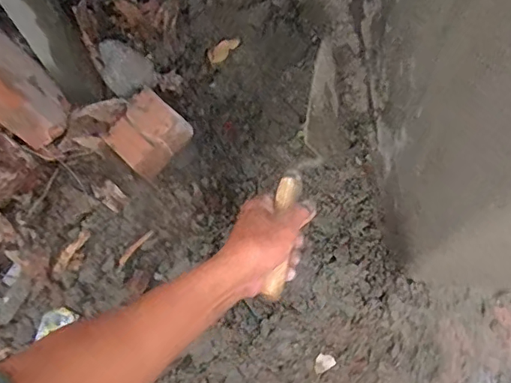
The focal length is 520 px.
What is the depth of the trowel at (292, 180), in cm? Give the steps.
Edge pixels: (333, 58), (262, 297)
Actual span ≈ 27.3 cm
Span in the image = √((333 - 262)² + (297 - 58)²) = 249 px
Distance = focal length × actual span / span in the image = 520 × 27.3 / 249 = 57.0 cm
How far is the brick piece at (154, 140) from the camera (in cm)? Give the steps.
Edge pixels: (171, 107), (122, 160)
Actual span ≈ 9.9 cm
Span in the image = √((171 - 122)² + (160 - 107)²) = 72 px
Distance = focal length × actual span / span in the image = 520 × 9.9 / 72 = 71.5 cm
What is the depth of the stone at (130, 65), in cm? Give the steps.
Edge pixels: (119, 40), (119, 97)
Actual span ≈ 7.9 cm
Span in the image = 97 - 40 = 57 px
Distance = focal length × actual span / span in the image = 520 × 7.9 / 57 = 72.1 cm
